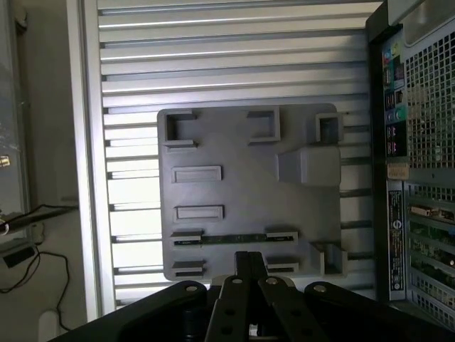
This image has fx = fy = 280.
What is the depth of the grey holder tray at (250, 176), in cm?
33.9
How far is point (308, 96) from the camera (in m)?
0.343
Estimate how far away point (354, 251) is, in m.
0.348
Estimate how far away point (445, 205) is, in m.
0.265
